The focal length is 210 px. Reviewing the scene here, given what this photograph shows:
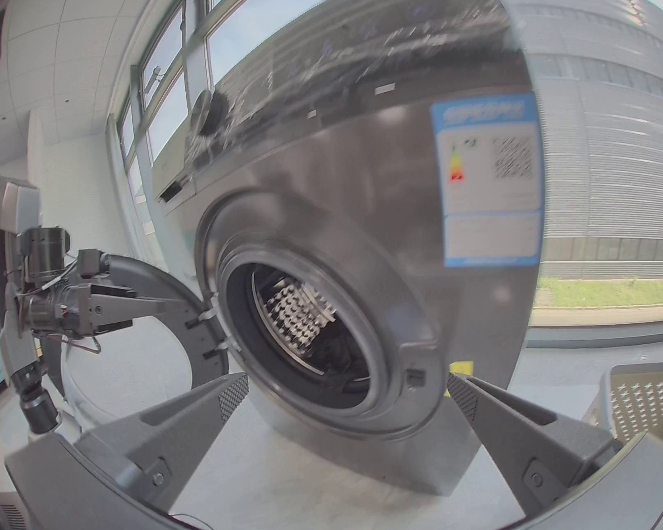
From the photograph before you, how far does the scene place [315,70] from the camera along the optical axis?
12.4 centimetres

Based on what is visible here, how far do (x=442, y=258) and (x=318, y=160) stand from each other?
12.3 centimetres

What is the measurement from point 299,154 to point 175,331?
399mm

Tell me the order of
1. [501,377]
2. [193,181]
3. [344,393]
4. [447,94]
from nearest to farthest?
[447,94] < [501,377] < [193,181] < [344,393]

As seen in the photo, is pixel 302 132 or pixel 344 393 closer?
pixel 302 132

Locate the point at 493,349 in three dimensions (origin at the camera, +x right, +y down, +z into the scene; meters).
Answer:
(0.137, 0.072, 0.145)

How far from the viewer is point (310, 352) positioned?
484mm

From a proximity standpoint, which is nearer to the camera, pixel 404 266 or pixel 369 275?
pixel 404 266

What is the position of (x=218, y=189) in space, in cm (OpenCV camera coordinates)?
(-14.2, -9.4, 24.4)

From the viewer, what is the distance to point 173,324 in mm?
349

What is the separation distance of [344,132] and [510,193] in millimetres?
121

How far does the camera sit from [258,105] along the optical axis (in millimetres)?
160

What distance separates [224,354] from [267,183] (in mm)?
388

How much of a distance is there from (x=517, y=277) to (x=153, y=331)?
52.4 cm

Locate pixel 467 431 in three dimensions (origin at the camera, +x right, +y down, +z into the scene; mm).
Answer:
(164, 205, 191)

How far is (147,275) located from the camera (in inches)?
12.58

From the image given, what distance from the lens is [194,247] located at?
13.73 inches

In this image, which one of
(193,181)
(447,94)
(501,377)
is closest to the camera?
(447,94)

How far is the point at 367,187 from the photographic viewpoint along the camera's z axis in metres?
0.152

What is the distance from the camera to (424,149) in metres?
0.121

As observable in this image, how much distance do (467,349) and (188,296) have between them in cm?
44.7

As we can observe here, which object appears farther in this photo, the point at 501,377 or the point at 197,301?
the point at 197,301

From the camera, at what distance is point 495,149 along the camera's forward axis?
9.9 centimetres
